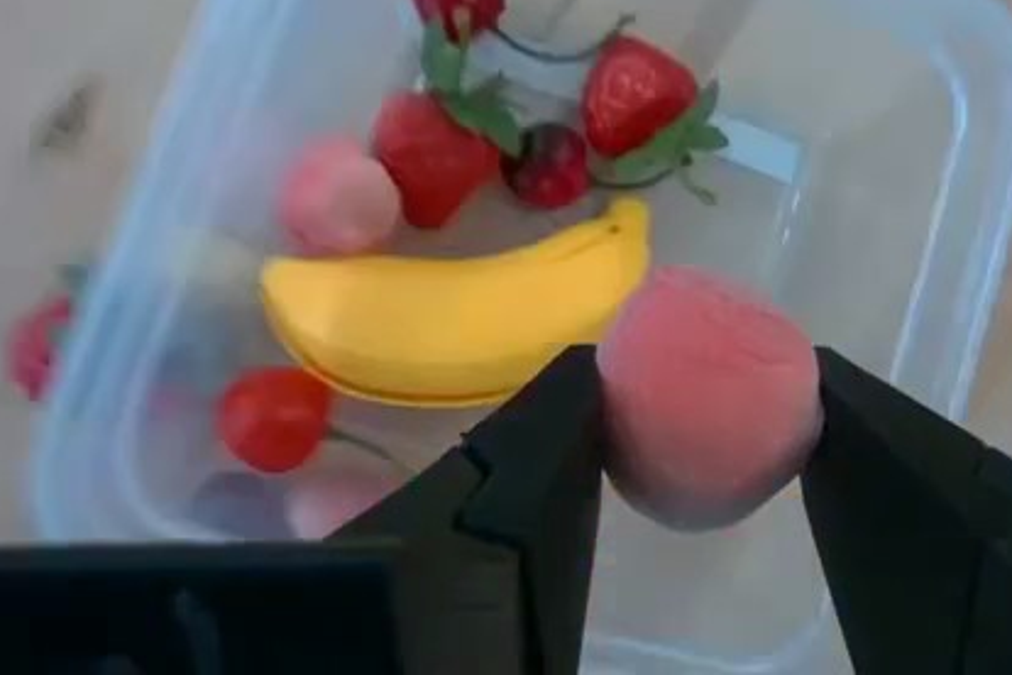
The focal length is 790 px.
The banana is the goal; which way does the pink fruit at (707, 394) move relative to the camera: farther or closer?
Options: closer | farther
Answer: farther
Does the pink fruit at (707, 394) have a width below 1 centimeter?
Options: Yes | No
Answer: No
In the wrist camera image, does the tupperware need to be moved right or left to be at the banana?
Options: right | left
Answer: left
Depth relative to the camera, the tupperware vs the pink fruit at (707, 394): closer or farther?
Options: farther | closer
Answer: farther
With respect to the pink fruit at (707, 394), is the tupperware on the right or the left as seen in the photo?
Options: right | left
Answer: right
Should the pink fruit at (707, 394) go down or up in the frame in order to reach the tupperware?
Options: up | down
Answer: up
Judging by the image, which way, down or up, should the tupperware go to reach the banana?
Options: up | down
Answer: down
